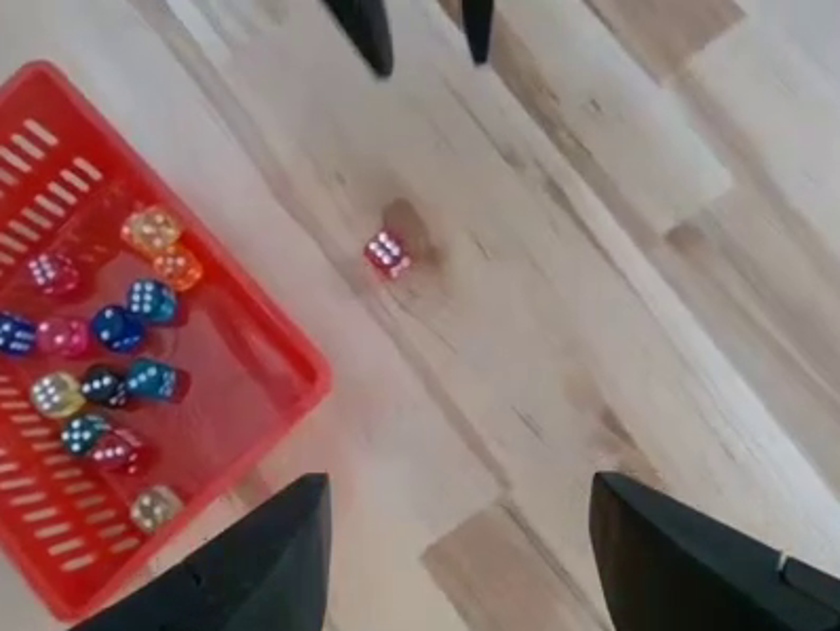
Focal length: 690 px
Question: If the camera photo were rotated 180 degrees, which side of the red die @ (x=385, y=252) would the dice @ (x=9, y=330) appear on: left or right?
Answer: right

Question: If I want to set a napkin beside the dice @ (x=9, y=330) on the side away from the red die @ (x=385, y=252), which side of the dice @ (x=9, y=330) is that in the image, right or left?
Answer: left

